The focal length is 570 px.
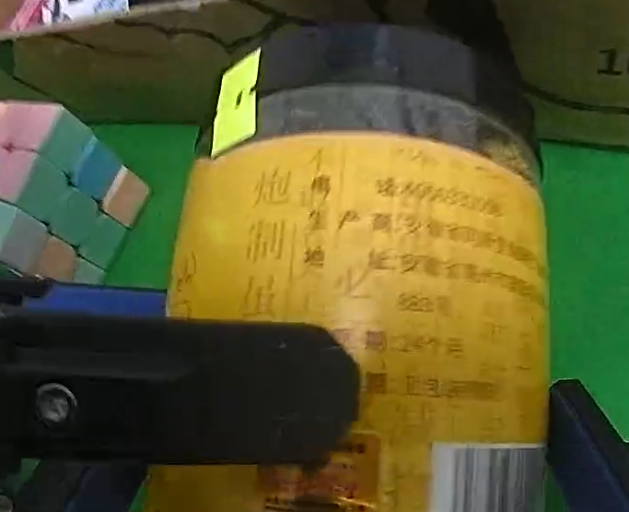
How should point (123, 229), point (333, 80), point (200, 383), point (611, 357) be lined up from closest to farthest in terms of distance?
point (200, 383), point (333, 80), point (611, 357), point (123, 229)

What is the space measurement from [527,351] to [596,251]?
0.271 feet

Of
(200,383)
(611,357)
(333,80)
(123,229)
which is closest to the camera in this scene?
(200,383)

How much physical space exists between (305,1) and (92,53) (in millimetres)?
103

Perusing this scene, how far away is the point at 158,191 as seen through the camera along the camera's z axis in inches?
9.38

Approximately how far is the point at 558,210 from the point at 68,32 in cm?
18.6

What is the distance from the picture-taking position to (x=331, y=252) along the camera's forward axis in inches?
3.62

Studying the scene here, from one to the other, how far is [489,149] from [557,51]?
5.9 cm

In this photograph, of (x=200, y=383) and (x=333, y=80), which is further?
(x=333, y=80)

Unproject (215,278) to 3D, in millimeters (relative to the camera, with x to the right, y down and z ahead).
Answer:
(-17, 4, 99)

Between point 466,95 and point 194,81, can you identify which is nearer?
point 466,95

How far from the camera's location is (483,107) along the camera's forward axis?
10.4 centimetres

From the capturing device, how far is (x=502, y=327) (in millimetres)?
95

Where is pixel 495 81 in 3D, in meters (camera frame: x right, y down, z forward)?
(0.037, -0.036, 0.108)

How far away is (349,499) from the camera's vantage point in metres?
0.083

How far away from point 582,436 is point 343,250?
0.186 feet

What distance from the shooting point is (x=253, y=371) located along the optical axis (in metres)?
0.074

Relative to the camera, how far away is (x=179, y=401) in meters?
0.068

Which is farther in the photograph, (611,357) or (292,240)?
(611,357)

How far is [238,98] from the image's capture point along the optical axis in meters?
0.111

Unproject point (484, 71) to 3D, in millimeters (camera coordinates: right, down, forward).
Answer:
(34, -37, 107)

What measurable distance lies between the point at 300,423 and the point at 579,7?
0.114 metres

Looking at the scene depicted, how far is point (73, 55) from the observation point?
0.665ft
